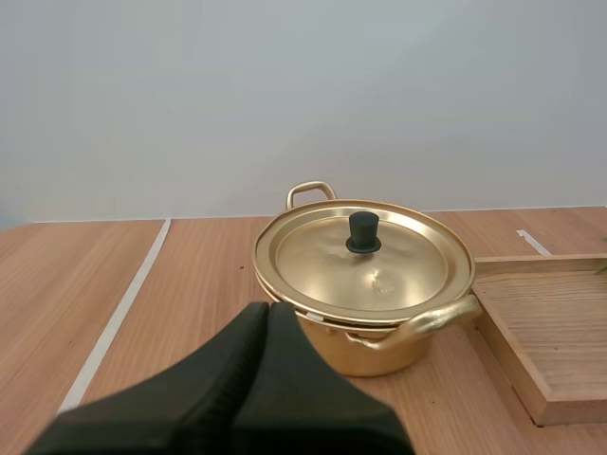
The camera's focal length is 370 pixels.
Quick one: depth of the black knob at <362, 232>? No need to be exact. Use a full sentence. The black knob at <362, 232> appears at a camera distance of 11 inches.
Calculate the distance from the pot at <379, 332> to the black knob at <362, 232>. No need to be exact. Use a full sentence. Measured in 3D, the distance from the pot at <379, 332> to the black knob at <362, 232> is 3 inches.
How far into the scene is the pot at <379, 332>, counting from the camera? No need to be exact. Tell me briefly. The depth of the pot at <379, 332> is 9 inches.
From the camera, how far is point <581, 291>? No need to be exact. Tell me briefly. Along the camera's viewing axis, point <581, 291> is 13 inches out.
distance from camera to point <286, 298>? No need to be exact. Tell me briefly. Point <286, 298> sits 9 inches from the camera.
